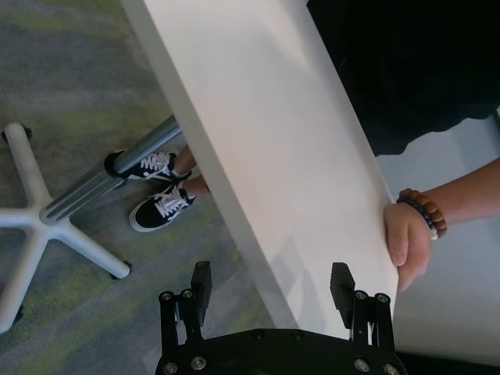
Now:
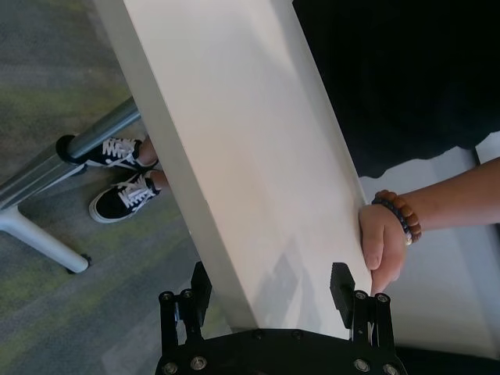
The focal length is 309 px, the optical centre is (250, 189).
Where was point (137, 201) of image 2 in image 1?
[172, 211]
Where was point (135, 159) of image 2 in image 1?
[170, 171]
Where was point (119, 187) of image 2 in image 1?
[155, 198]
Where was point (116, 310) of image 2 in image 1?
[154, 314]
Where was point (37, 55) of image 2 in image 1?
[83, 81]
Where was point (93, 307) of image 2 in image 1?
[134, 311]
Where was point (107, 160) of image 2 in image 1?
[145, 173]
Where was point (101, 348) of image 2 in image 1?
[142, 350]
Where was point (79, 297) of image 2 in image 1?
[121, 301]
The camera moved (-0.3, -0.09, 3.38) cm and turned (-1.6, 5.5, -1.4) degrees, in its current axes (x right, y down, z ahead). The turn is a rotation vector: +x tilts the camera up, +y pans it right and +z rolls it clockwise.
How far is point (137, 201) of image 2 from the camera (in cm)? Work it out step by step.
Same point in image 1: (172, 211)
Lens distortion: small
With the camera's turn undone = (172, 211) rotated by (1.6, -5.5, 1.4) degrees = (139, 201)
Disparity in x = 139 − 137 = 2 px, too small to triangulate
Depth by eye ≈ 96.7 cm
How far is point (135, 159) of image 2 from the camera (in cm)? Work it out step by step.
Same point in image 1: (170, 171)
Lens distortion: small
With the camera's turn undone = (170, 171) rotated by (1.6, -5.5, 1.4) degrees = (138, 159)
Disparity in x = 138 − 135 = 3 px, too small to triangulate
Depth by eye ≈ 98.6 cm
